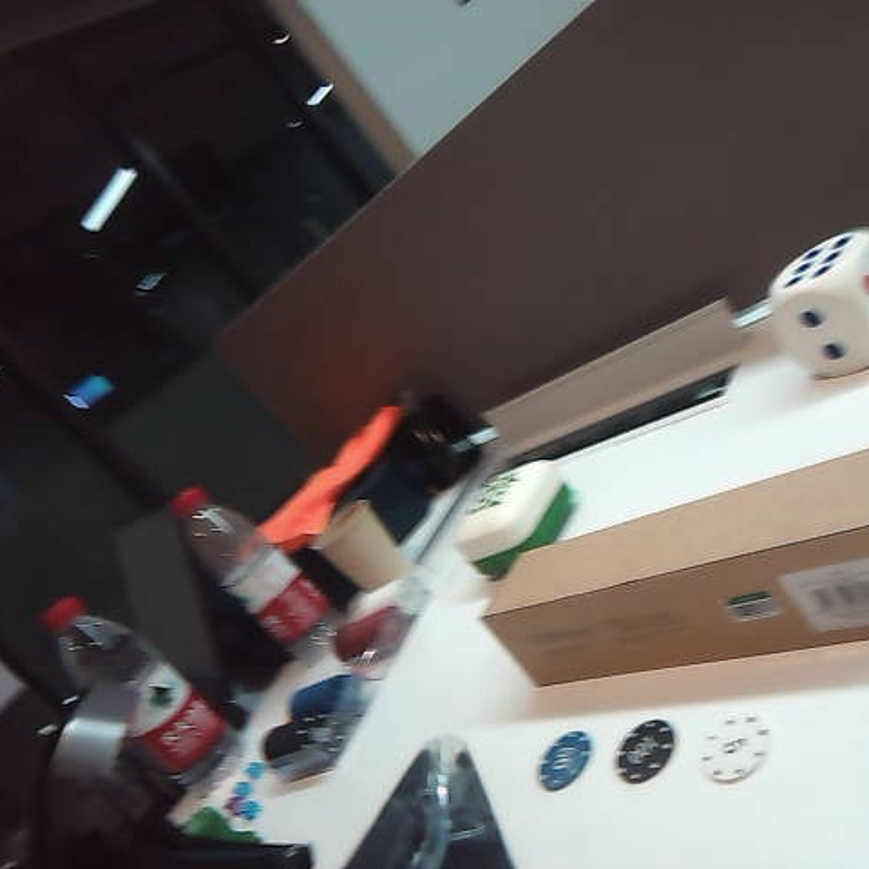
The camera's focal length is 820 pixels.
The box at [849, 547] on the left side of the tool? no
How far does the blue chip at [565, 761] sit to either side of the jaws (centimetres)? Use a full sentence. To be in line with the blue chip at [565, 761], the fingertips should slide 3.0 cm right.
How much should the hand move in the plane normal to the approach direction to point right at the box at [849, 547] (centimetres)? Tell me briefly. Go 15.8 cm right and 16.7 cm down.
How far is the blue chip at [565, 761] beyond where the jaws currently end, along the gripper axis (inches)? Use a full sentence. Looking down the gripper's axis, the fingertips are behind the blue chip at [565, 761] by 10.0 in.
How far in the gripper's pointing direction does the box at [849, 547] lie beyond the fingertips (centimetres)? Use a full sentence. The fingertips would draw level with the box at [849, 547] after a forward move of 24.3 cm.
